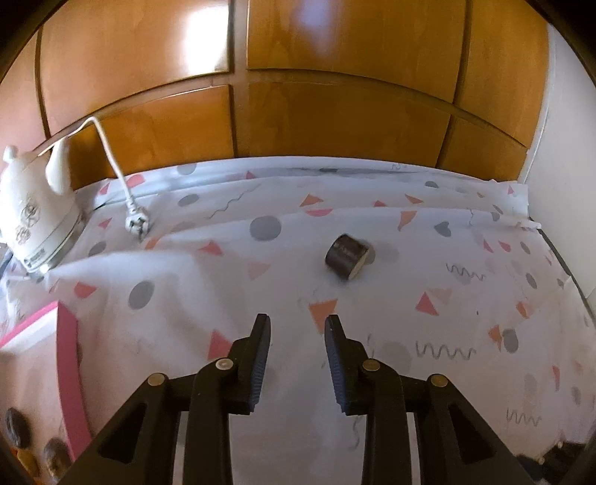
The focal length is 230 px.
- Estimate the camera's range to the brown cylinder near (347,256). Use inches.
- 7.3 inches
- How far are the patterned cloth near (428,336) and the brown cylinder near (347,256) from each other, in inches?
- 4.0 inches
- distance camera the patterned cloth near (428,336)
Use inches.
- 6.4 inches
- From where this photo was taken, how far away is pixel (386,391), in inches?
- 2.5 inches
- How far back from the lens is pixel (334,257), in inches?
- 7.6 inches
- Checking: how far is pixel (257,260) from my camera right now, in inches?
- 8.2 inches
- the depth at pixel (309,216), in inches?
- 8.9 inches
